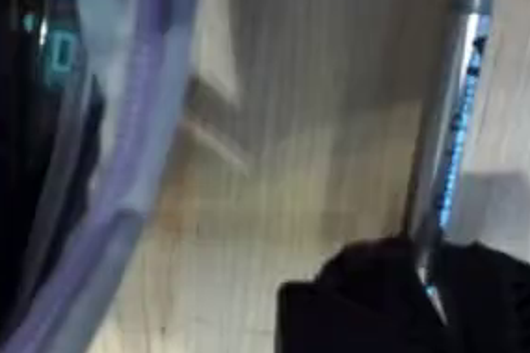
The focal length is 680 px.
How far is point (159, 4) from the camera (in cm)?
8.7
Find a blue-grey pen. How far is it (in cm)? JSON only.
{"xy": [445, 127], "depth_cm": 18.7}
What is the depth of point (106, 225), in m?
0.10
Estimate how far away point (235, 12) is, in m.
0.18
